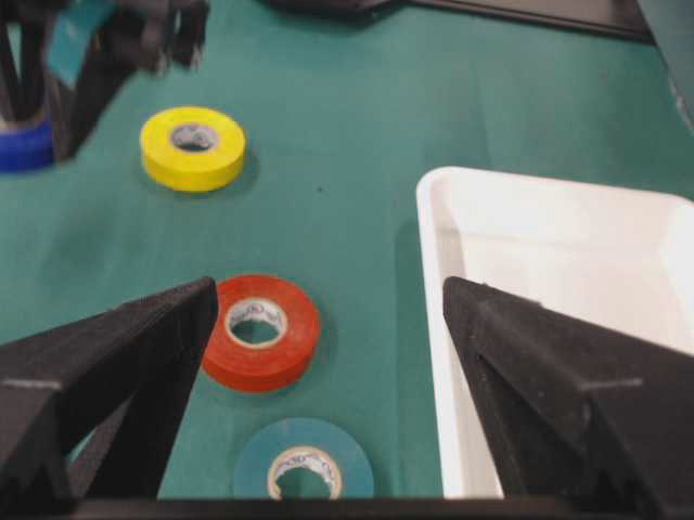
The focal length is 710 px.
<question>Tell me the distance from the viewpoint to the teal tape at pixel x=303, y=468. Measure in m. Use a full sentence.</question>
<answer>The distance between the lens and the teal tape at pixel x=303, y=468 is 0.359 meters.</answer>
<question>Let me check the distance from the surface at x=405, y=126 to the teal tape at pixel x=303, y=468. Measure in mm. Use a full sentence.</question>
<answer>The surface at x=405, y=126 and the teal tape at pixel x=303, y=468 sit about 303 millimeters from each other.</answer>
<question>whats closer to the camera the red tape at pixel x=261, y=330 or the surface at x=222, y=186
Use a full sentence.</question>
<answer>Weighing the red tape at pixel x=261, y=330 against the surface at x=222, y=186 for camera distance, the nearer is the red tape at pixel x=261, y=330.</answer>
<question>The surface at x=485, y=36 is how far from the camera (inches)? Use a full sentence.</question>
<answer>The camera is separated from the surface at x=485, y=36 by 26.5 inches.</answer>
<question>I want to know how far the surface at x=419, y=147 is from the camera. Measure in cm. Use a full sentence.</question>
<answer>The z-distance from the camera to the surface at x=419, y=147 is 54.5 centimeters.</answer>
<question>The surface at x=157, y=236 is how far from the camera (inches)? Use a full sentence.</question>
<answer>The surface at x=157, y=236 is at a depth of 17.5 inches.</answer>
